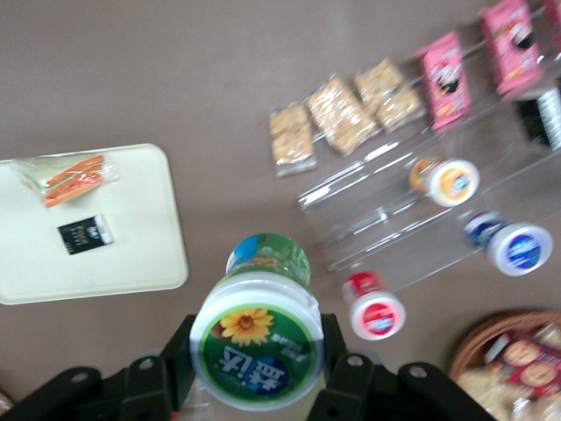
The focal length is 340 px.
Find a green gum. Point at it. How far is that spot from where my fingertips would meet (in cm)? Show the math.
Where the fingertips would meet: at (263, 327), depth ≈ 15.5 cm
Green gum: at (256, 346), depth ≈ 12.9 cm
Forward = object depth − fingertip depth = 12.9 − 15.5 = -2.6 cm
Right of the fingertips ≈ -0.1 cm
Down from the fingertips ≈ -0.1 cm
Straight-line distance = √(forward² + right² + down²) = √((-2.6)² + (-0.1)² + (-0.1)²) = 2.6 cm
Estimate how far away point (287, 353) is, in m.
0.130
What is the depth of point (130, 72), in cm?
55.7
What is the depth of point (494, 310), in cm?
63.8
